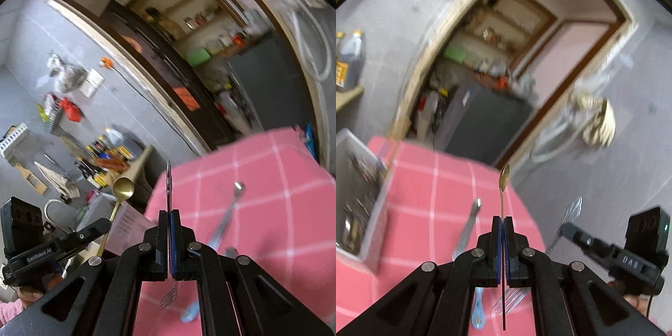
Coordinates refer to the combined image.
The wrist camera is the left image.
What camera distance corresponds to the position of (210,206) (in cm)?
32.3

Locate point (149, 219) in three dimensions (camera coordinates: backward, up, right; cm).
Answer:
(-44.5, -14.7, -5.3)

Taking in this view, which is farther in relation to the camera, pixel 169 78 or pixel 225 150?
pixel 169 78

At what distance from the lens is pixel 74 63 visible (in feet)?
2.012

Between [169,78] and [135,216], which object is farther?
[169,78]

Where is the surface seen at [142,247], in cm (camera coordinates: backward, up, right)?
(-7.1, -3.9, -1.2)

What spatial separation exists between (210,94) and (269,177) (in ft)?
4.904

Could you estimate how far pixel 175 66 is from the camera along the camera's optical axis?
123.5 cm

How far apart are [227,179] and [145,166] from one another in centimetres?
77.2

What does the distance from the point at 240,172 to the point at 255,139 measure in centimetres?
10.2

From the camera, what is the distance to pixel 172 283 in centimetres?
24.6

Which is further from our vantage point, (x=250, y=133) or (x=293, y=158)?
(x=250, y=133)

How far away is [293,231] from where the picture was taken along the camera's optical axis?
0.523ft

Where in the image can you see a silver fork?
[169, 181]

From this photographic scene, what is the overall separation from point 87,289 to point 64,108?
1048 mm

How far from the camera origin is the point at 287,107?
2.621ft

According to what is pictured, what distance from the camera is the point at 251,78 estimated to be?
2.501 ft

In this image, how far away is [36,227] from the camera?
174 mm
